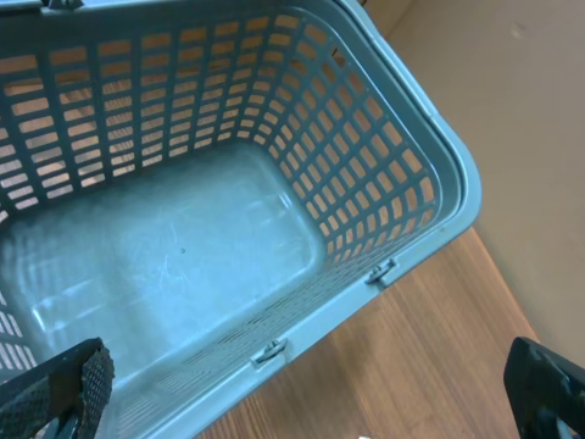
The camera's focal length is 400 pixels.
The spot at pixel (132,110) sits 16.0 in from the camera.
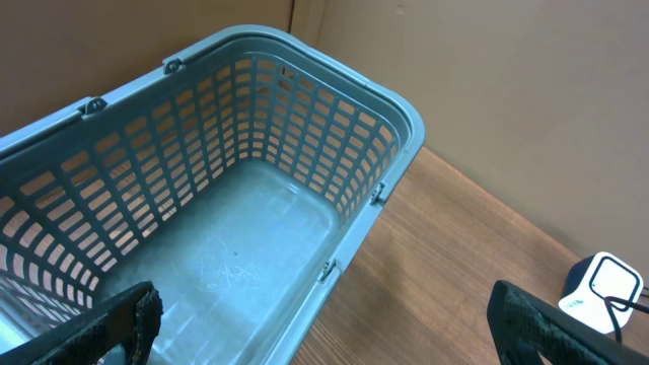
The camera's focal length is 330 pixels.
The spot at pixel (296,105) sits 20.9 in from the camera.
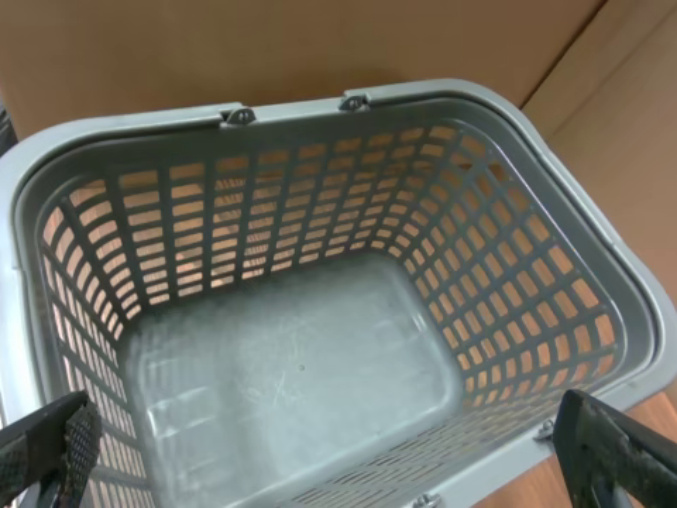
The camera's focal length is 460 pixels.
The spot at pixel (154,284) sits 17.8 in from the camera.
